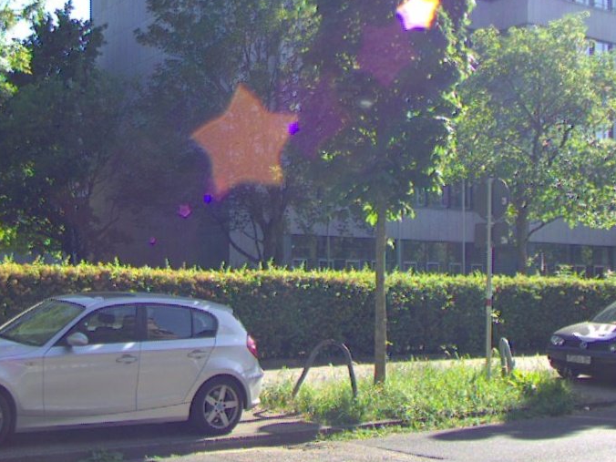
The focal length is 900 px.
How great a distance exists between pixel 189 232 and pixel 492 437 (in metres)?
34.1

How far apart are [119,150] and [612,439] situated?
111 ft

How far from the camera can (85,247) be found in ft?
141

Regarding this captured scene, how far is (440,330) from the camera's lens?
1961cm

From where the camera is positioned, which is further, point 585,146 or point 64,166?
point 64,166

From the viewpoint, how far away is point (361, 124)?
11.7 meters

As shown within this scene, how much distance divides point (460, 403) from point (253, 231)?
1212 inches

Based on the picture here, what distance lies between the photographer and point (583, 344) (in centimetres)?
1560

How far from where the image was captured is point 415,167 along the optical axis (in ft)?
40.8

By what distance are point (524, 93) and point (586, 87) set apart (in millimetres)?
1878

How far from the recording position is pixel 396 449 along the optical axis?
9.42 meters

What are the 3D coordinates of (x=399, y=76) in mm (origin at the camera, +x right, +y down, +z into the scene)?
(1069, -1851, 11766)

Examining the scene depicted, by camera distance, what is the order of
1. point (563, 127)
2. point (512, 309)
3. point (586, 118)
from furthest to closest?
point (563, 127)
point (586, 118)
point (512, 309)

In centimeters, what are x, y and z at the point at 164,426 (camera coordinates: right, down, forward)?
(-154, 203, 956)

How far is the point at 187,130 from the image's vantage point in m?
30.8

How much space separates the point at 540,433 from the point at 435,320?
8991 millimetres

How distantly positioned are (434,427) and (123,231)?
3879 cm

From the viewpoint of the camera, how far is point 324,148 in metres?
12.2

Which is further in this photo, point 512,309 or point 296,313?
point 512,309

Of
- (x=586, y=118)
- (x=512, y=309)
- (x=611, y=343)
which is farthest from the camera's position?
(x=586, y=118)

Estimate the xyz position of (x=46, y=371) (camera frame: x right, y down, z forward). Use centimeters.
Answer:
(-247, 128, 819)

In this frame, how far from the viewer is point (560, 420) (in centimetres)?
1179

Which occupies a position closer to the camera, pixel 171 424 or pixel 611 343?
pixel 171 424
